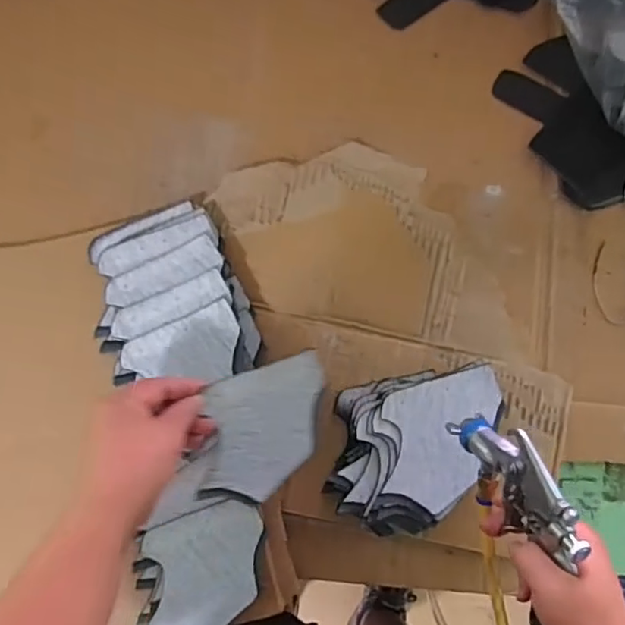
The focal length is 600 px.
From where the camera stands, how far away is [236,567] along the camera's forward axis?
515mm

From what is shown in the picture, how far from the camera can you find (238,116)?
2.094 feet

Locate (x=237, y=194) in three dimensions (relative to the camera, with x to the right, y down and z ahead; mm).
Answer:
(-67, -112, 610)

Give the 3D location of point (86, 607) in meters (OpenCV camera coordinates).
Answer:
(-0.139, 0.186, 0.386)

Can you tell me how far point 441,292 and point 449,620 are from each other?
0.763 m

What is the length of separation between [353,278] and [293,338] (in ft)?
0.274

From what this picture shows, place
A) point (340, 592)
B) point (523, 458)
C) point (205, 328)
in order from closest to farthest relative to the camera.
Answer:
point (523, 458) → point (205, 328) → point (340, 592)

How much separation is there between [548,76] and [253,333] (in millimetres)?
406

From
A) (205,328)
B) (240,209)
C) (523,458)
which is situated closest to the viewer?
(523,458)

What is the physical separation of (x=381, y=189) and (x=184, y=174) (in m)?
0.198

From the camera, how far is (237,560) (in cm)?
51.6

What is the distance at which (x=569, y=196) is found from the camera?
58.4 centimetres

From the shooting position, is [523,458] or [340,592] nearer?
[523,458]

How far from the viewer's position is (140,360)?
1.791 feet

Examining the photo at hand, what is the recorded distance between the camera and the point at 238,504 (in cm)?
52.2

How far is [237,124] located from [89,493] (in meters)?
0.390

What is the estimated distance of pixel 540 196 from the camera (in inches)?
23.12

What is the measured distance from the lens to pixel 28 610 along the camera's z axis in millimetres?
363

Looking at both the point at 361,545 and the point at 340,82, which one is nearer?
the point at 361,545

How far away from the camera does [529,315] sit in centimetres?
57.0

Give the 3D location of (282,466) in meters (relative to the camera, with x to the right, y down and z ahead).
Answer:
(-0.022, 0.132, 0.508)

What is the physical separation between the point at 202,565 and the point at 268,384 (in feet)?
0.561
